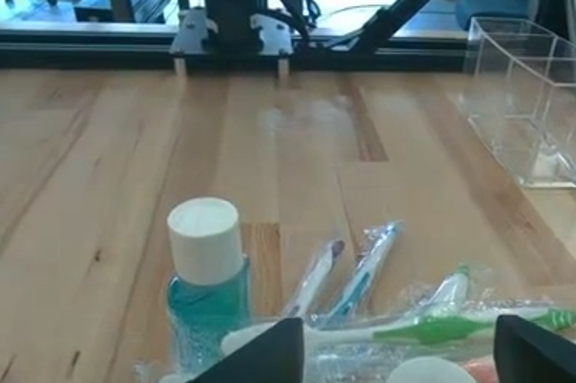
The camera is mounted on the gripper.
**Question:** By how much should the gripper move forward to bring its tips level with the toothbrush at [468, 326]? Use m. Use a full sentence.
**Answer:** Counting only the direction the gripper points, the toothbrush at [468, 326] is ahead of the jaw tips by 0.099 meters.

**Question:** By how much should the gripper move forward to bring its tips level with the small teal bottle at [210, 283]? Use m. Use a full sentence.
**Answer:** Counting only the direction the gripper points, the small teal bottle at [210, 283] is ahead of the jaw tips by 0.058 meters.

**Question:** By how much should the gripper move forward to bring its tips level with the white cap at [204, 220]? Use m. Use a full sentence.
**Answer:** Counting only the direction the gripper points, the white cap at [204, 220] is ahead of the jaw tips by 0.059 meters.

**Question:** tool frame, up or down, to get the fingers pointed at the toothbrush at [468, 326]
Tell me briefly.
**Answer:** The gripper should go down.

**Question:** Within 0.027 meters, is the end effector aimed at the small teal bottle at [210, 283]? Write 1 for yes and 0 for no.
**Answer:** 0

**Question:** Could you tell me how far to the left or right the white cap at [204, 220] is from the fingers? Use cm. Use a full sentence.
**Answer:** The lateral move that lines the hand up with the white cap at [204, 220] is 6.1 centimeters left.

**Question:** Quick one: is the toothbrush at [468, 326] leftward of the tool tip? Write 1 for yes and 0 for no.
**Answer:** 0

